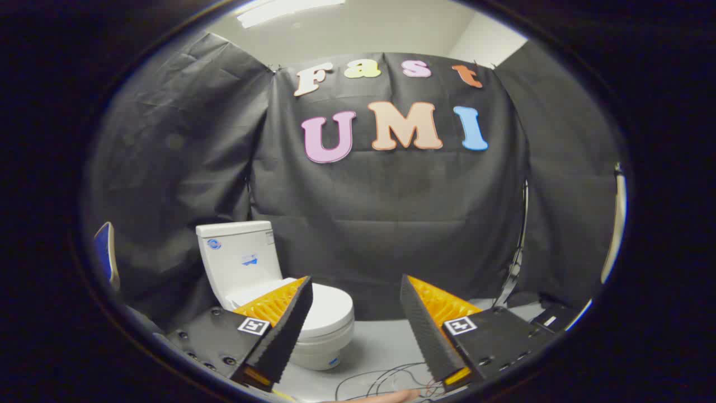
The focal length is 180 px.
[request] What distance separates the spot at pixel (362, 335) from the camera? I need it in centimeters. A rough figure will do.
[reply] 70 centimeters.
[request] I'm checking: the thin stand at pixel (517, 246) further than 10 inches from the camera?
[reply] Yes.
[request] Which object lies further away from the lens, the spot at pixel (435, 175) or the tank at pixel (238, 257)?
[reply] The spot at pixel (435, 175).
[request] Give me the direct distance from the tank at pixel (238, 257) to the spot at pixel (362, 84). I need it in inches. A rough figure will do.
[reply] 45 inches.
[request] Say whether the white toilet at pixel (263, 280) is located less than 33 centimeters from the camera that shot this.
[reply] No.
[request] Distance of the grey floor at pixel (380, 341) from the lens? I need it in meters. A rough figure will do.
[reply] 0.64 meters.
